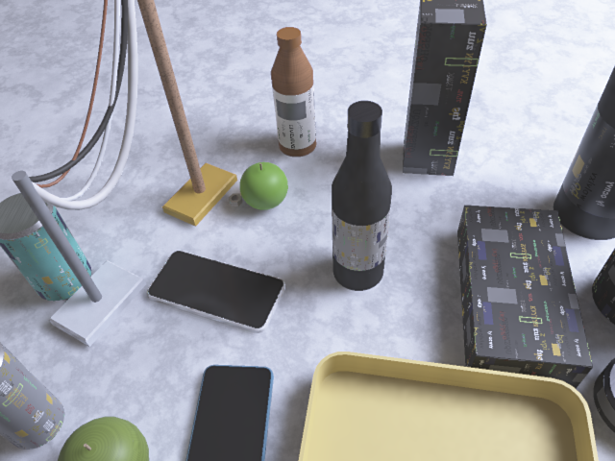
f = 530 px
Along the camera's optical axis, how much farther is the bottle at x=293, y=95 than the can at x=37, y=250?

It's 13.1cm deeper.

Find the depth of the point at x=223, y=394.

The depth is 53.3cm.

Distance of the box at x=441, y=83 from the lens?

Its depth is about 61.9cm.

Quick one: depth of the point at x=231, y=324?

I'd say 58.9cm.

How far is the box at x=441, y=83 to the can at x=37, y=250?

Estimated: 47.9cm.

